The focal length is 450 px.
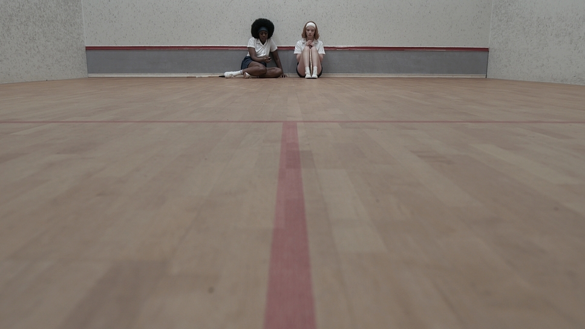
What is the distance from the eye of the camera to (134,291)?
0.41 meters

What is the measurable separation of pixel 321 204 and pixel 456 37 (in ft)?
17.5

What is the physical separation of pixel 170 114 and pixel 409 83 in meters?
2.86

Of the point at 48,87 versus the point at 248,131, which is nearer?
the point at 248,131

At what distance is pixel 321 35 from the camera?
5.29 m

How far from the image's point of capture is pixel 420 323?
367 millimetres

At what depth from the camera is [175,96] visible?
264cm

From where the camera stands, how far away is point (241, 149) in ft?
3.56

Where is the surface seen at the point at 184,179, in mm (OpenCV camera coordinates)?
(-194, 28, 802)

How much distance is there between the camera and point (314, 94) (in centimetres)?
281

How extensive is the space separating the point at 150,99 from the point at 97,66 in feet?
11.3

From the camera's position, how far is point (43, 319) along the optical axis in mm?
369

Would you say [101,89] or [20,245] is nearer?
[20,245]

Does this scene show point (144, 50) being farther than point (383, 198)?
Yes

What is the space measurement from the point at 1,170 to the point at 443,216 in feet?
2.67

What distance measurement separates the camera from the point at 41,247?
51 centimetres

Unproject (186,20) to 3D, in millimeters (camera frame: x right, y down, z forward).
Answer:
(-1247, -1682, 5234)

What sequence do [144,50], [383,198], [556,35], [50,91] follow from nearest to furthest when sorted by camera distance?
[383,198], [50,91], [556,35], [144,50]

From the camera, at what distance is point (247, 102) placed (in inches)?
89.0

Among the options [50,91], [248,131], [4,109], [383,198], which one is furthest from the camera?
[50,91]

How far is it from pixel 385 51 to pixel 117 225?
519 centimetres

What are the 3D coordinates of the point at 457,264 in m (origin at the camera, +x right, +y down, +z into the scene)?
(0.17, 0.11, 0.47)

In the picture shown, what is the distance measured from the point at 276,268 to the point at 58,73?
17.0 ft
